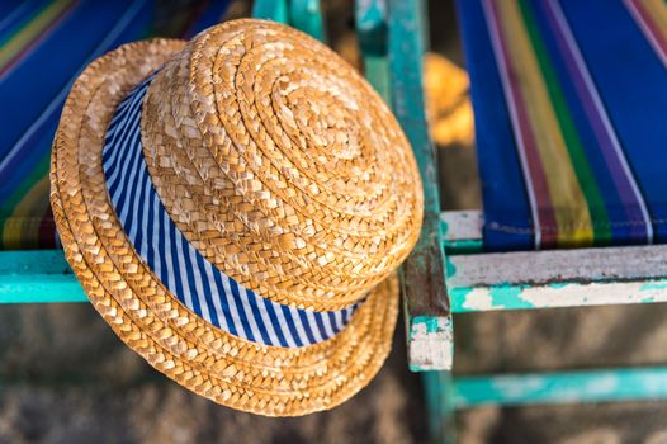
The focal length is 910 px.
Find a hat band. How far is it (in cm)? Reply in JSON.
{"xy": [187, 259], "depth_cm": 57.8}
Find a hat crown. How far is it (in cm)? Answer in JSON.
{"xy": [282, 164], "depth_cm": 56.0}
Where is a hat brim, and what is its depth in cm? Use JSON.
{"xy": [157, 306], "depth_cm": 58.6}
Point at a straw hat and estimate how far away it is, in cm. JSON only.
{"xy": [237, 213], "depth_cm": 55.4}
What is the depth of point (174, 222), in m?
0.57
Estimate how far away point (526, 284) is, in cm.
64.9
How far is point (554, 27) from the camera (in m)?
0.83
